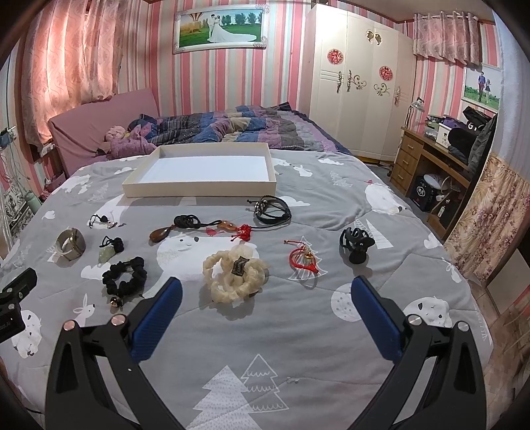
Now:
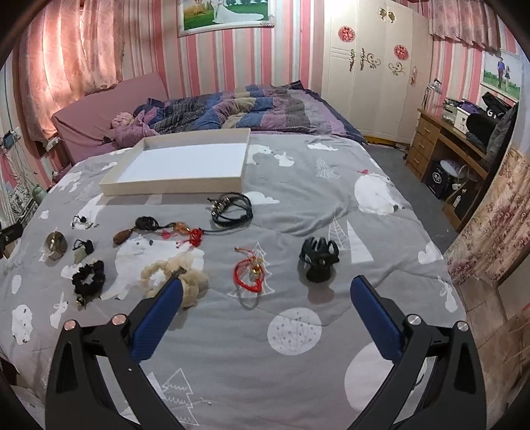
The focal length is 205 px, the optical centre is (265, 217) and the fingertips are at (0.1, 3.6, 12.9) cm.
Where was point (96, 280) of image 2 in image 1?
[138, 277]
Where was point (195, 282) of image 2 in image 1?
[260, 269]
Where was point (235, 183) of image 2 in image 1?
[271, 187]
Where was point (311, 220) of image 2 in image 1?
[340, 218]
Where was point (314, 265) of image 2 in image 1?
[355, 248]
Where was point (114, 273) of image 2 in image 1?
[158, 269]
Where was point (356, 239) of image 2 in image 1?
[376, 232]
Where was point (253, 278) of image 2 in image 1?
[307, 263]
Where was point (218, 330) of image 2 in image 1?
[288, 310]
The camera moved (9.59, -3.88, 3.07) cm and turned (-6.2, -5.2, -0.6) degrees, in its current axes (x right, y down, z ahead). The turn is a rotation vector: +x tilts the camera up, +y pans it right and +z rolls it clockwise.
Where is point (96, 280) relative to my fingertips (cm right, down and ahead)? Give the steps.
Same point in image 1: (138, 277)
Lens distortion: too large to triangulate
Depth by eye ≈ 20.3 cm
Right of the camera ≈ -23.7 cm
Down from the camera ≈ 8.9 cm
From the fingertips = (right, down, depth) − fingertips = (-23.7, 8.9, 20.3) − (0.1, 3.6, 12.9) = (-23.8, 5.3, 7.4) cm
Would closing now pinch that exact spot? no
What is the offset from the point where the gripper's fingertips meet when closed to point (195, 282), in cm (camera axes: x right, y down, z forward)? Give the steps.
Same point in image 1: (260, 269)
Lens distortion: too large to triangulate
Depth by eye ≈ 21.5 cm
Right of the camera ≈ -8.0 cm
Down from the camera ≈ 7.4 cm
From the fingertips = (right, down, depth) − fingertips = (-8.0, 7.4, 21.5) − (0.1, 3.6, 12.9) = (-8.1, 3.8, 8.6) cm
Would closing now pinch that exact spot? no
